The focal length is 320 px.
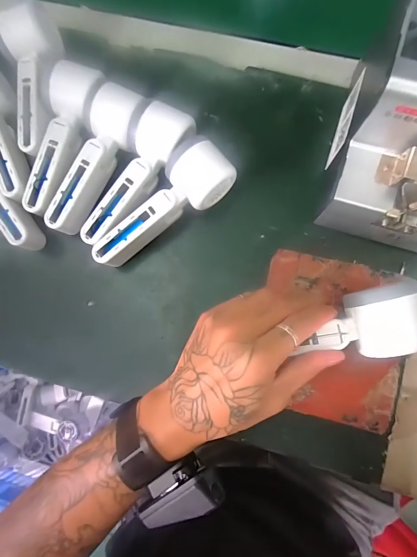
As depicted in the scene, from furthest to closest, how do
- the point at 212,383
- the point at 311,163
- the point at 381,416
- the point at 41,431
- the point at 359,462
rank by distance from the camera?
the point at 41,431
the point at 311,163
the point at 359,462
the point at 381,416
the point at 212,383

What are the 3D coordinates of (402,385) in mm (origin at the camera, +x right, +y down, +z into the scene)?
(196, 108, 326)

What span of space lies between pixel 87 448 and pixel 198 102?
372 mm

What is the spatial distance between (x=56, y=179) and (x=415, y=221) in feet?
1.153

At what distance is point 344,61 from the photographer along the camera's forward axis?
370mm

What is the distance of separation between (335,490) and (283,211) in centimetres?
38.2

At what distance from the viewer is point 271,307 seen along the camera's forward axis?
0.250m

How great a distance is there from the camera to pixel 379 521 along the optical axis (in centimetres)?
44.7

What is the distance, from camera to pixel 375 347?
0.846 feet

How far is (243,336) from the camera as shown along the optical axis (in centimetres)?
22.7

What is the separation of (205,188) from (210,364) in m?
0.173

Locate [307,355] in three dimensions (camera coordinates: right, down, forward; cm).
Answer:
(7.9, 6.1, 25.6)

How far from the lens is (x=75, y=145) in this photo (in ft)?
1.157

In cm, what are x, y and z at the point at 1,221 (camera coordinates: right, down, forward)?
(-21.4, -5.9, 33.3)

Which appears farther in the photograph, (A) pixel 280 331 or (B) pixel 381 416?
(B) pixel 381 416

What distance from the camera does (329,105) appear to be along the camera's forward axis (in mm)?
375

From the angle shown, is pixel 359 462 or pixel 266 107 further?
pixel 266 107

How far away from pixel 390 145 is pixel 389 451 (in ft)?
0.942

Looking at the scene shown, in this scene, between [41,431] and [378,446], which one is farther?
[41,431]

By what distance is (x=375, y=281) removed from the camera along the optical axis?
301 millimetres

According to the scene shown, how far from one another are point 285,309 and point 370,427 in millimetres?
139

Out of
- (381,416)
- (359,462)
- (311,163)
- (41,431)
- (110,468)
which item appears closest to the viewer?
(110,468)

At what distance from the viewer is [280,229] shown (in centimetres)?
35.3
